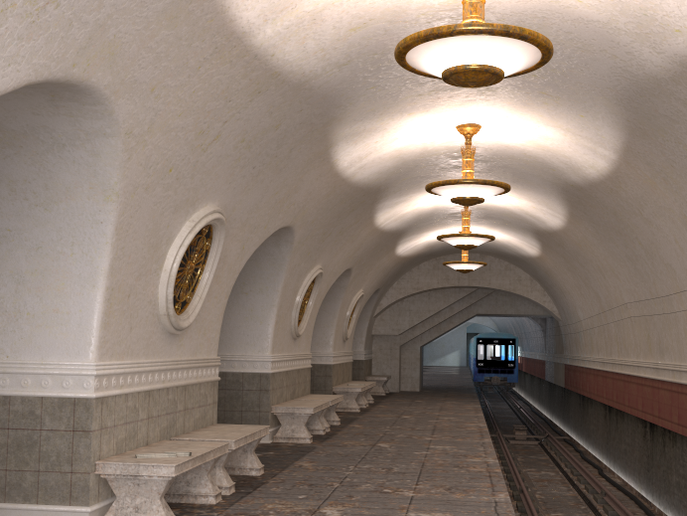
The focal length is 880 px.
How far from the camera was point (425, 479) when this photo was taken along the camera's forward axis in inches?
361

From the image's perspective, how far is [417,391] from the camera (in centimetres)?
2689

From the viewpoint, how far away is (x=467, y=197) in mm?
10204

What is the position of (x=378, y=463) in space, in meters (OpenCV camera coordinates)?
(0.42, 2.43, 10.33)

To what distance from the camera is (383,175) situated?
40.0 feet

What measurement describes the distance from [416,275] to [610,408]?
822 centimetres

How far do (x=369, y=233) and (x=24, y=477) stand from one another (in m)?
9.86

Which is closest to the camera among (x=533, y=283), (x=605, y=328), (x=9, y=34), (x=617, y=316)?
(x=9, y=34)

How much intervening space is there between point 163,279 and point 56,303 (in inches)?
47.3

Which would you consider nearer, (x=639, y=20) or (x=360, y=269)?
(x=639, y=20)

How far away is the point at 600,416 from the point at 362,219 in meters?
8.20

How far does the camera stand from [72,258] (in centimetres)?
647

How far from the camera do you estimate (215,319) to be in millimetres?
9481

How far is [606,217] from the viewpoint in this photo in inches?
489

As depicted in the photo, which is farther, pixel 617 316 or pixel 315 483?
pixel 617 316

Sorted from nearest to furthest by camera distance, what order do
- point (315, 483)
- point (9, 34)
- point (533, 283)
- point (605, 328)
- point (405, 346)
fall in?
point (9, 34)
point (315, 483)
point (605, 328)
point (533, 283)
point (405, 346)

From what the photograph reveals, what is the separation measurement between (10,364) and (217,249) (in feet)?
8.35

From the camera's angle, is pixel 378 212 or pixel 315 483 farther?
pixel 378 212

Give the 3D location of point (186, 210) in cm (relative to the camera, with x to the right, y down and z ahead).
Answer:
(-134, -40, 755)

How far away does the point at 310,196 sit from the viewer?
10.8 m

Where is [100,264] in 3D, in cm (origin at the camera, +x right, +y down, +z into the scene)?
(-177, 5, 645)

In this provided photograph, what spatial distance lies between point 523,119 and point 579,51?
8.33ft

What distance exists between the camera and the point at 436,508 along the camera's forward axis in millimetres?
7542
